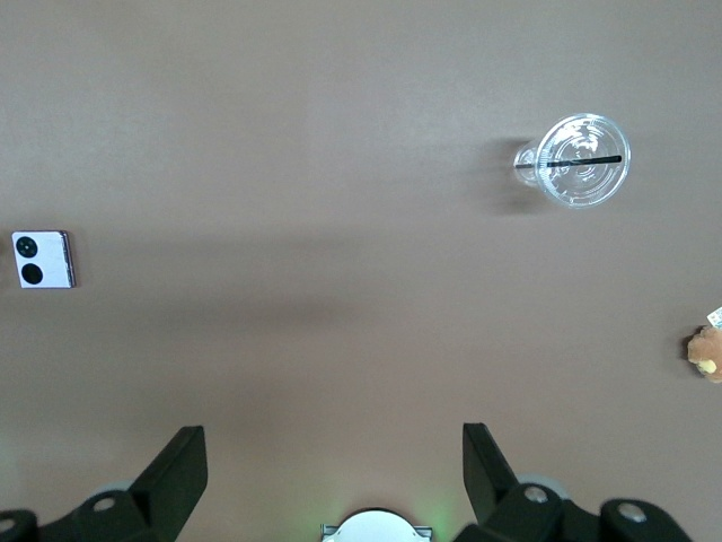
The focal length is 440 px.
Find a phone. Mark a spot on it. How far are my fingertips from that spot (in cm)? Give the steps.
Where the fingertips would meet: at (335, 431), depth ≈ 16.4 cm
Phone: at (42, 259), depth ≈ 62.7 cm
Forward = object depth - fingertip depth = 62.7 - 16.4 = 46.3 cm
Right of the fingertips ≈ -45.6 cm
Down from the fingertips ≈ -8.0 cm
Distance = √(forward² + right² + down²) = √(46.3² + (-45.6)² + (-8.0)²) = 65.5 cm
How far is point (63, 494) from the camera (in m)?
0.74
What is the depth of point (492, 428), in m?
0.68
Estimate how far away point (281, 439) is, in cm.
69.7
